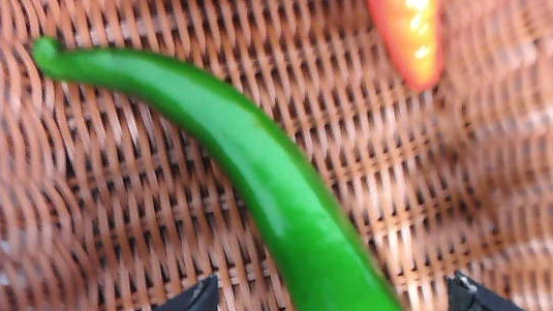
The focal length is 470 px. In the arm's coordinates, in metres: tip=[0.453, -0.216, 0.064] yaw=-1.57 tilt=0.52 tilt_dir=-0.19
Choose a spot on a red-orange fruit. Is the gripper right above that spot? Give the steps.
Red-orange fruit: at (404, 7)
Going straight down, the gripper lands at: (333, 288)
Gap right in the picture ~ 0.024 m
Gap up in the picture ~ 0.090 m
Picture right, in the arm's axes = (cos(yaw), sin(yaw)) = (cos(-1.57), sin(-1.57)) = (0.001, -1.000)
Picture up, in the arm's axes = (-sin(yaw), cos(yaw)) = (1.000, 0.001)
Move = gap right * picture right + gap up * picture up = 0.024 * (0.001, -1.000) + 0.090 * (1.000, 0.001) = (0.090, -0.024) m
Target = tip + move = (0.453, -0.216) + (0.090, -0.024) = (0.543, -0.240) m
Length of the move = sqrt(0.090**2 + (-0.024)**2) = 0.093 m
Lined up (within 0.02 m)? 0.093 >= 0.02, so no
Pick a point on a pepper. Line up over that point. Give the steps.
Pepper: at (296, 226)
Going straight down, the gripper lands at: (333, 288)
Gap right in the picture ~ -0.011 m
Gap up in the picture ~ 0.018 m
Picture right, in the arm's axes = (cos(yaw), sin(yaw)) = (cos(-1.57), sin(-1.57)) = (0.001, -1.000)
Picture up, in the arm's axes = (-sin(yaw), cos(yaw)) = (1.000, 0.001)
Move = gap right * picture right + gap up * picture up = -0.011 * (0.001, -1.000) + 0.018 * (1.000, 0.001) = (0.018, 0.011) m
Target = tip + move = (0.453, -0.216) + (0.018, 0.011) = (0.471, -0.205) m
Length of the move = sqrt(0.018**2 + 0.011**2) = 0.021 m
Lined up before moving (within 0.02 m)? 0.021 >= 0.02, so no
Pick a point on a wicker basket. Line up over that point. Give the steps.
Wicker basket: at (122, 214)
Going straight down, the gripper lands at: (333, 288)
Gap right in the picture ~ -0.071 m
Gap up in the picture ~ 0.025 m
Picture right, in the arm's axes = (cos(yaw), sin(yaw)) = (cos(-1.57), sin(-1.57)) = (0.001, -1.000)
Picture up, in the arm's axes = (-sin(yaw), cos(yaw)) = (1.000, 0.001)
Move = gap right * picture right + gap up * picture up = -0.071 * (0.001, -1.000) + 0.025 * (1.000, 0.001) = (0.025, 0.071) m
Target = tip + move = (0.453, -0.216) + (0.025, 0.071) = (0.478, -0.145) m
Length of the move = sqrt(0.025**2 + 0.071**2) = 0.075 m
Lined up before moving (within 0.02 m)? 0.075 >= 0.02, so no
